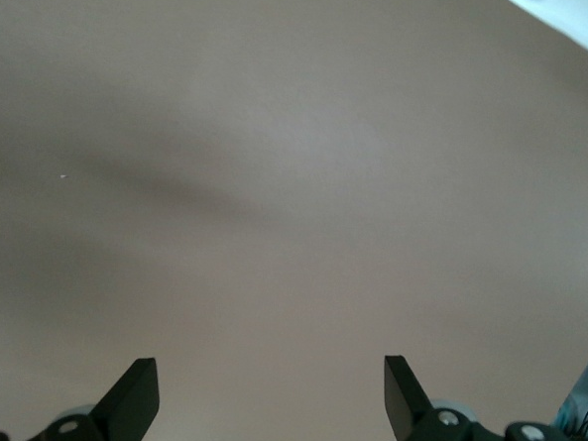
Relative to the camera, the spot at [63, 83] sits at a depth of 44 centimeters.
The range from the camera to the spot at [450, 387] is 61 centimeters.
The distance from the camera to the spot at [393, 241] is 54 centimeters.
As the crow flies, the spot at [393, 241] to the spot at [63, 83] is 46 centimeters.
As the crow flies, the spot at [39, 194] to the spot at [529, 433] is 53 centimeters.
The distance between the lens and the spot at [414, 163] is 52 centimeters.
The picture puts the spot at [529, 433] at a depth of 9 centimeters.
In this image, the depth of the spot at [39, 194] is roughly 46 centimeters.
